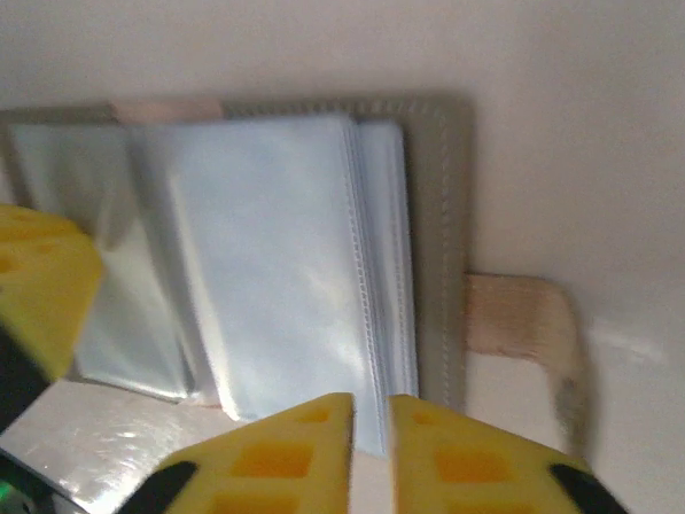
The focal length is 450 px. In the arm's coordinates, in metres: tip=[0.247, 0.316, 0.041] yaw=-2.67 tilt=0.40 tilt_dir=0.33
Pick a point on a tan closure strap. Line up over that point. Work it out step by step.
Tan closure strap: pixel (511, 317)
Where the gripper would land: (409, 348)
Error right in the image ≈ 0.022 m
Error up in the image ≈ 0.013 m
Image right, in the arm's axes = (cos(yaw), sin(yaw)) = (cos(-2.67), sin(-2.67)) = (-0.891, -0.454)
Image up, in the arm's axes = (-sin(yaw), cos(yaw)) = (0.454, -0.891)
Move = error right × image right + error up × image up = 0.022 × (-0.891, -0.454) + 0.013 × (0.454, -0.891) = (-0.014, -0.022) m
Goal = tip + move = (0.247, 0.316) + (-0.014, -0.022) = (0.233, 0.294) m
Length of the move = √((-0.014)² + (-0.022)²) = 0.026 m
Already lined up (within 0.02 m)? 0.026 ≥ 0.02, so no
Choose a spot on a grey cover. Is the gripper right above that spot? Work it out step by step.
Grey cover: pixel (442, 208)
Where the gripper would land: (409, 348)
Error right in the image ≈ 0.004 m
Error up in the image ≈ 0.037 m
Image right, in the arm's axes = (cos(yaw), sin(yaw)) = (cos(-2.67), sin(-2.67)) = (-0.891, -0.454)
Image up, in the arm's axes = (-sin(yaw), cos(yaw)) = (0.454, -0.891)
Move = error right × image right + error up × image up = 0.004 × (-0.891, -0.454) + 0.037 × (0.454, -0.891) = (0.013, -0.035) m
Goal = tip + move = (0.247, 0.316) + (0.013, -0.035) = (0.260, 0.281) m
Length of the move = √(0.013² + (-0.035)²) = 0.037 m
Lined up (within 0.02 m)? 0.037 ≥ 0.02, so no
